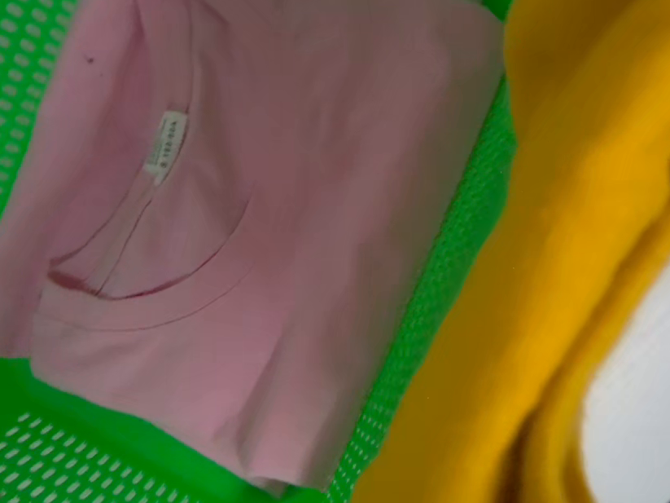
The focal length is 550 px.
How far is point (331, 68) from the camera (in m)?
0.287
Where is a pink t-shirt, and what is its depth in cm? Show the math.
Position in the image: (271, 89)
Edges: (45, 96), (424, 257)
Size in pixels = sqrt((424 - 45)^2 + (257 - 96)^2) = 412 px
Actual size ≈ 20.7 cm
Distance = focal length * actual size / size in pixels = 550 * 20.7 / 412 = 27.6 cm
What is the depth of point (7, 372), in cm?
30.5
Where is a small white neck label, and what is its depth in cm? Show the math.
Position in the image: (173, 123)
Edges: (154, 176), (179, 112)
Size in pixels = sqrt((179 - 154)^2 + (176 - 112)^2) = 69 px
Actual size ≈ 3.4 cm
Distance = focal length * actual size / size in pixels = 550 * 3.4 / 69 = 27.1 cm
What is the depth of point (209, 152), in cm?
28.7
